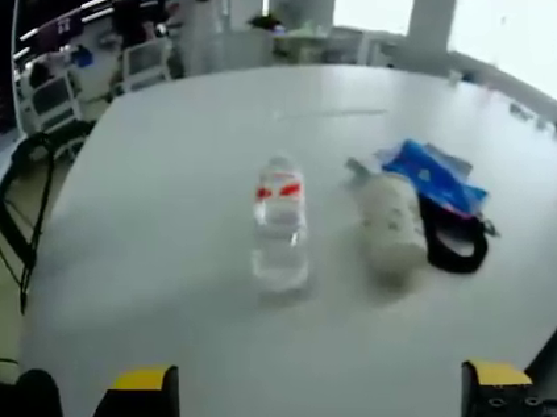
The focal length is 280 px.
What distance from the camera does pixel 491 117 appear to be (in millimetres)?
777

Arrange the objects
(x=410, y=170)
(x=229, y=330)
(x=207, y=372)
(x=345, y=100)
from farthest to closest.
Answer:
(x=345, y=100) > (x=410, y=170) > (x=229, y=330) > (x=207, y=372)

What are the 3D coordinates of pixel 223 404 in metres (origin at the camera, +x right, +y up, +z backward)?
(-0.045, -0.139, -0.164)

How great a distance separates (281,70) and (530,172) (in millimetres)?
887

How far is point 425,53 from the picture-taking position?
7.873 ft

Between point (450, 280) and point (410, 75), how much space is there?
121.8 cm

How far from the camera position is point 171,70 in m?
2.354

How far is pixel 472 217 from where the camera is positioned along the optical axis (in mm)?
268

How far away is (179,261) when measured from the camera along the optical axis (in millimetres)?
273

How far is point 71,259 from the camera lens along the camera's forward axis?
10.82 inches

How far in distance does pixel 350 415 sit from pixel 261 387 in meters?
0.070

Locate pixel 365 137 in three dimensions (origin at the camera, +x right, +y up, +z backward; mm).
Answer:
(160, 138, -499)

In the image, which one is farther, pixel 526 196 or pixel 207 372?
pixel 526 196

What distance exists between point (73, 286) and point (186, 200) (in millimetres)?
180

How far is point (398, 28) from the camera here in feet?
8.852

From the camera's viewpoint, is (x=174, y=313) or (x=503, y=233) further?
(x=503, y=233)

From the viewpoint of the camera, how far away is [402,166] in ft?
1.128

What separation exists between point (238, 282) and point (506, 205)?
43.0 centimetres

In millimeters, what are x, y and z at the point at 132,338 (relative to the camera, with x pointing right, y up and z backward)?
(-133, -108, -203)

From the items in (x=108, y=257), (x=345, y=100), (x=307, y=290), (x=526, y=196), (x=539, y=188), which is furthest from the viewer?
(x=345, y=100)

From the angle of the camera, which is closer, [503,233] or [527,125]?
[503,233]

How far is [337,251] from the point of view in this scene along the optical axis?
10.96 inches

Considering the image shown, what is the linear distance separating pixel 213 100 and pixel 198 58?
77.5 centimetres
